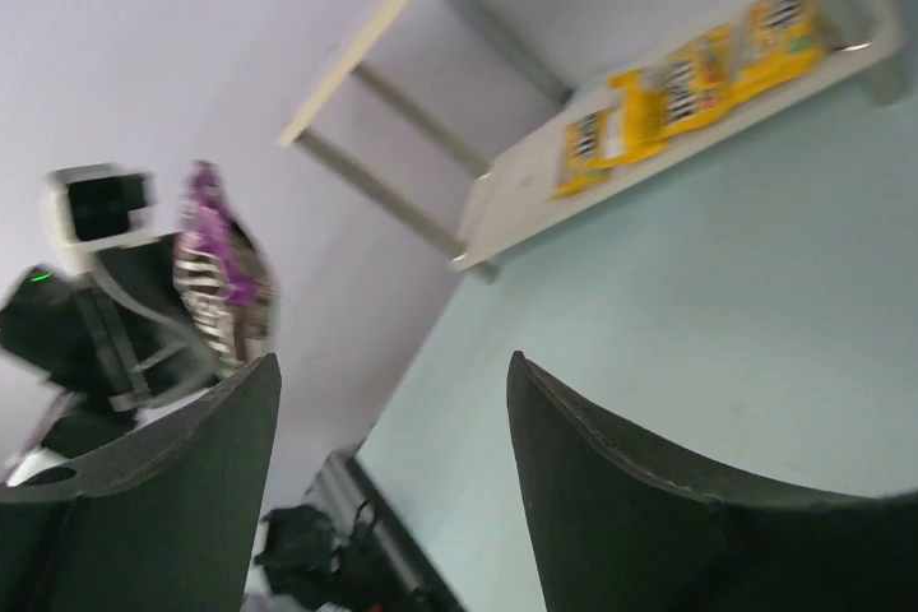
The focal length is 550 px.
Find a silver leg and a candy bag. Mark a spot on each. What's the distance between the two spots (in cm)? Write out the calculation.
Silver leg: pixel (334, 158), depth ≈ 67.1 cm
Candy bag: pixel (695, 70), depth ≈ 50.0 cm
Difference across the image ≈ 35.2 cm
Depth difference = 67.1 - 50.0 = 17.1 cm
Total distance = √(difference across the image² + depth difference²) = √(35.2² + 17.1²) = 39.1 cm
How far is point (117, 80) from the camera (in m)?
0.722
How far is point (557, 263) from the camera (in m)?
0.681
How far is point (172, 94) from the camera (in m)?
0.748
